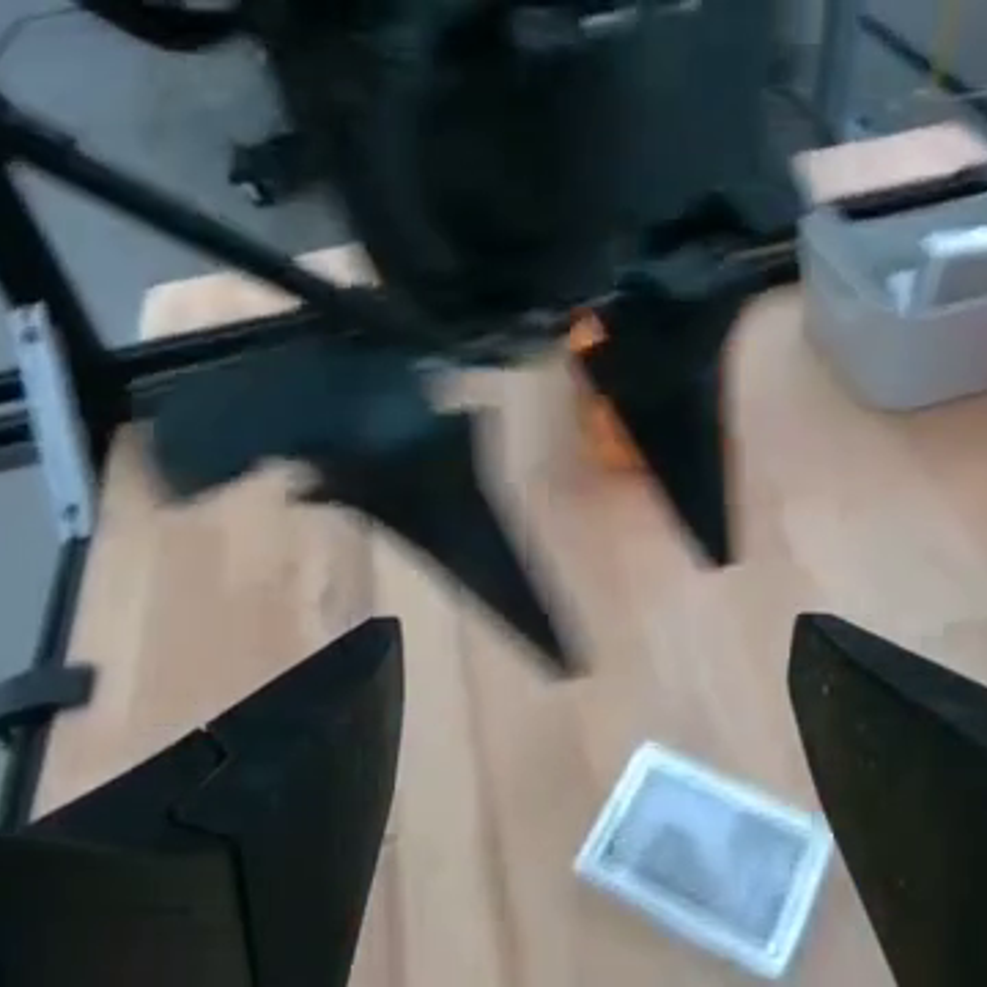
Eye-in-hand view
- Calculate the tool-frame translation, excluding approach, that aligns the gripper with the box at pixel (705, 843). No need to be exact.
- 3 in to the right, 8 in down
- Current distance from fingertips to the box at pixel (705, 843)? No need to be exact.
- 12 in
